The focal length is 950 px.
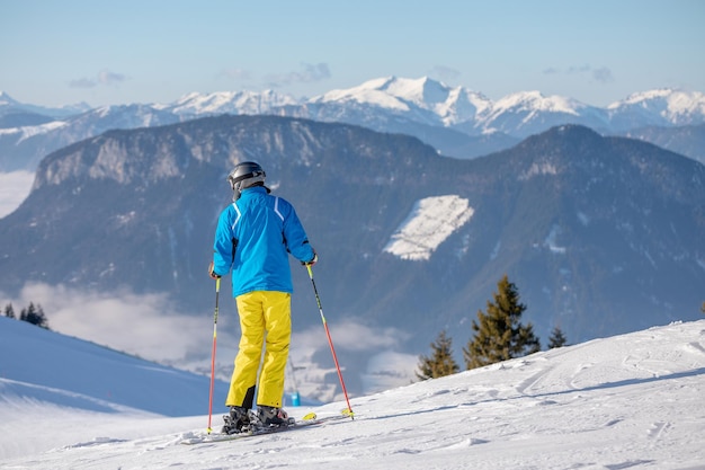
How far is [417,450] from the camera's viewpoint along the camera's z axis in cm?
859

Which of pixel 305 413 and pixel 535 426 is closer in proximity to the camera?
pixel 535 426

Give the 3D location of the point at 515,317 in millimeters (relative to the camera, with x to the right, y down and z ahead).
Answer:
(6759, 3415, 39594)

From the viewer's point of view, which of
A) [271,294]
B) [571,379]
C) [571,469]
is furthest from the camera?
[571,379]

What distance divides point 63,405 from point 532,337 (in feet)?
66.2

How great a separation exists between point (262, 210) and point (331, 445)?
287cm

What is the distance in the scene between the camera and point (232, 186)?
1102 centimetres

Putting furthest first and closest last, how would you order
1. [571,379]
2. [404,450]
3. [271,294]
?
[571,379] > [271,294] > [404,450]

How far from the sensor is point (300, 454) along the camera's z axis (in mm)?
8852

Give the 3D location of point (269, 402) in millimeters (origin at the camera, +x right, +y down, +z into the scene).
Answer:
(-921, 1868, 10609)

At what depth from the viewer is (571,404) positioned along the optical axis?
34.2 ft

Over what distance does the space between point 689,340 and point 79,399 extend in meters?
18.1

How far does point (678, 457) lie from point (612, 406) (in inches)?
96.6

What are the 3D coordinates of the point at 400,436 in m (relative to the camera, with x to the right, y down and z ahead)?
(0.47, 1.99, 9.39)

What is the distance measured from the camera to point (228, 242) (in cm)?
1074

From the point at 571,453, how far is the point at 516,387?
4.88 meters

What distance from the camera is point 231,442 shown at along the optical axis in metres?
10.1

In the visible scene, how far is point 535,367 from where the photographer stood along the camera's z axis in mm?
14422

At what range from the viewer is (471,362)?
39312 millimetres

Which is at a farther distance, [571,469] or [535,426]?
[535,426]

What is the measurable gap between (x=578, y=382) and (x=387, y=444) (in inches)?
168

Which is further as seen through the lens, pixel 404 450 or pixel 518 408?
pixel 518 408

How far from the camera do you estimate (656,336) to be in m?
15.1
